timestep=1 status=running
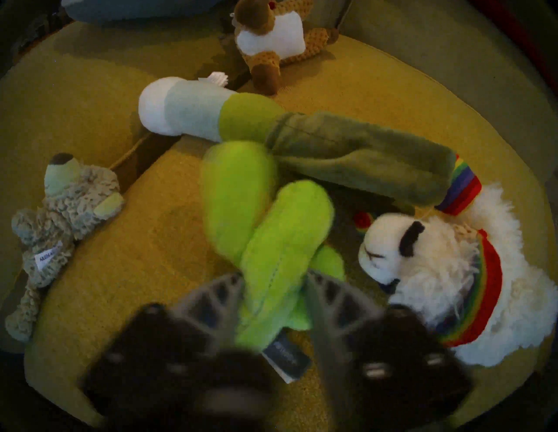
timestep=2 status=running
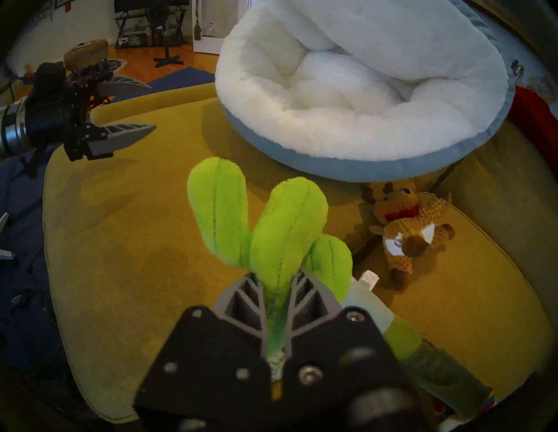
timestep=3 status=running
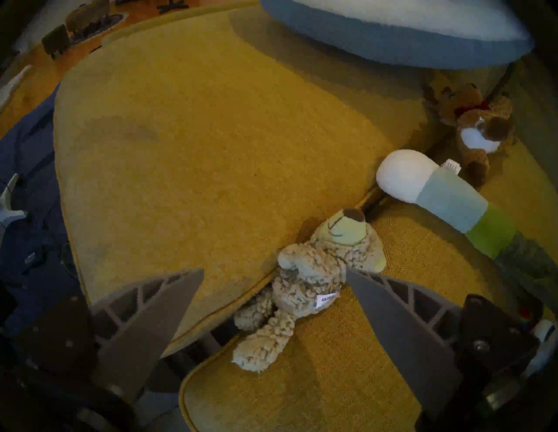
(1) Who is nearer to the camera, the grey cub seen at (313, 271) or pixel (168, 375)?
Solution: the grey cub seen at (313, 271)
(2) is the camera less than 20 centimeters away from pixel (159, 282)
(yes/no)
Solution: yes
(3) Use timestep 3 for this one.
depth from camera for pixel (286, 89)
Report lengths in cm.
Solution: ~25.0 centimeters
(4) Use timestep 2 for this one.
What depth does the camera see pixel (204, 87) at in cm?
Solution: ~66.8 centimeters
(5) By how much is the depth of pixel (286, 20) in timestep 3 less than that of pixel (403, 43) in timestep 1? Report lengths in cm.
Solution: 6.1 centimeters
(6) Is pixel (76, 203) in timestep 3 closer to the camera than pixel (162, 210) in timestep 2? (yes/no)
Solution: yes
